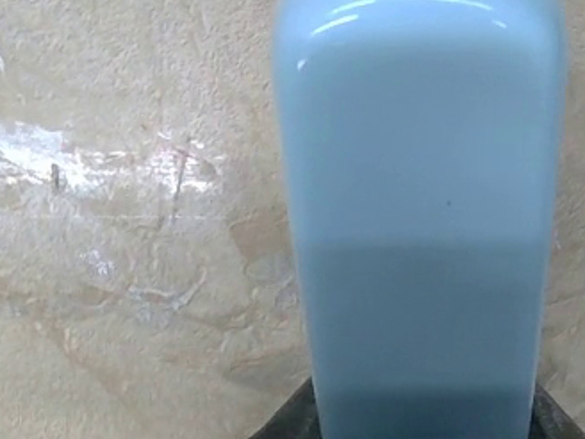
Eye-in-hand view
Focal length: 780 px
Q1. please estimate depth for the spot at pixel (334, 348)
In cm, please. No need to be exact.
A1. 9 cm

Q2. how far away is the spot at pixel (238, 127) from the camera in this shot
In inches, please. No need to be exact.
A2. 5 in

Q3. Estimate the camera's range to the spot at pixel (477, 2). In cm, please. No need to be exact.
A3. 7 cm

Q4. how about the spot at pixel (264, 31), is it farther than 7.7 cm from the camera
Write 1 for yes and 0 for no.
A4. 1

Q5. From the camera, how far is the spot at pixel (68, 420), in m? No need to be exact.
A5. 0.16 m

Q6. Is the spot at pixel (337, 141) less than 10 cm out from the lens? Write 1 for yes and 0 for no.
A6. 1

